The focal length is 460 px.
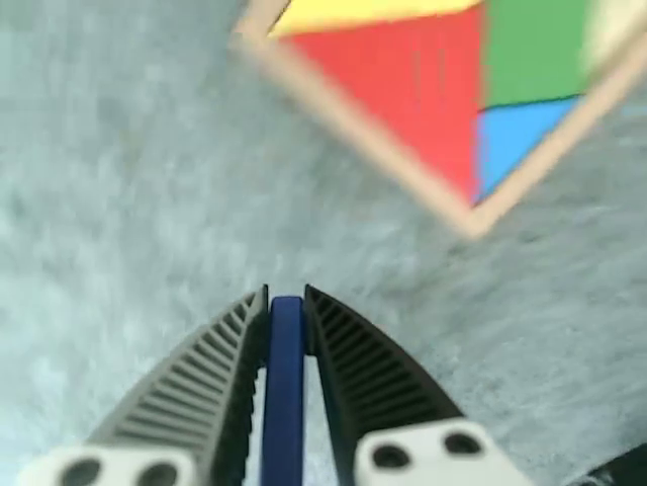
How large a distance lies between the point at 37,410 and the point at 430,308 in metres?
0.208

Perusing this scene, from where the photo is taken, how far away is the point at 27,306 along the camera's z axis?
8.43 inches

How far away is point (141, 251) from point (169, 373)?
0.380 ft

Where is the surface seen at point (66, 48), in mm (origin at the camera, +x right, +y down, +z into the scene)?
(-89, -69, 167)

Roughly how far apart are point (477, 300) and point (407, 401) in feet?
0.409

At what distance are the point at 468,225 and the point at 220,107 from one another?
0.105 metres

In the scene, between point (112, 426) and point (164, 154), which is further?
point (164, 154)

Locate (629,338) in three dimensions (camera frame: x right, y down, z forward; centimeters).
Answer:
(14.4, 4.5, 21.0)

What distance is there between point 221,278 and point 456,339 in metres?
0.110

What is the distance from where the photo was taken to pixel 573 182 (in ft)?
0.571

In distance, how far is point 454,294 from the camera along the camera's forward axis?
199 mm

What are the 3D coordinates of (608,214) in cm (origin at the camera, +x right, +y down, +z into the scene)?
(11.6, -1.0, 18.1)

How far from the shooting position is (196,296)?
20.6 centimetres

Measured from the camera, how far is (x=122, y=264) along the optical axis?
202mm

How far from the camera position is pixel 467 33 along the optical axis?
0.146 m

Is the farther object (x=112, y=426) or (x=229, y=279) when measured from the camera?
(x=229, y=279)

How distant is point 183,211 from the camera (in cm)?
18.9

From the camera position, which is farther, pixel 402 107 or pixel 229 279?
pixel 229 279

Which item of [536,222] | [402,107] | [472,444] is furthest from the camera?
[536,222]

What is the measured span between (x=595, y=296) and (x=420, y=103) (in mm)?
119

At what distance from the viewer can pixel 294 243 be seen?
7.58 inches

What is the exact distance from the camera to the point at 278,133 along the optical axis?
17.3 centimetres

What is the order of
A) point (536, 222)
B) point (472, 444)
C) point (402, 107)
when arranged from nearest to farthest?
point (472, 444), point (402, 107), point (536, 222)
